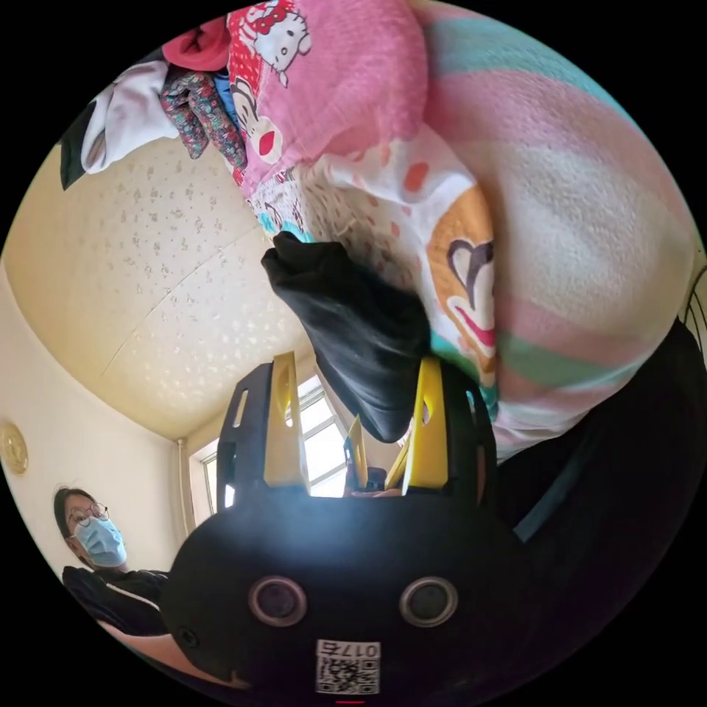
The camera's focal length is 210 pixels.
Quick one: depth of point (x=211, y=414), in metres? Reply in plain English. The z-distance from the camera to point (x=211, y=414) is 2.093 metres.
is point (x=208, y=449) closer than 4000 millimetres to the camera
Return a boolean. True
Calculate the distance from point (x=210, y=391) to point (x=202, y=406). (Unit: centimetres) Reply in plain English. The vector from point (x=210, y=391) to point (x=202, y=406) has a length of 27.8 centimetres.
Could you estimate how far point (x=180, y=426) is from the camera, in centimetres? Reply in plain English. From the viewpoint of this photo, point (x=180, y=426) is 190.9 centimetres away.
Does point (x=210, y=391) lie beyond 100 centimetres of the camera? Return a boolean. True
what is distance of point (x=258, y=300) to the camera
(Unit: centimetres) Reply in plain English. Point (x=258, y=300) sits 153.3 centimetres from the camera.
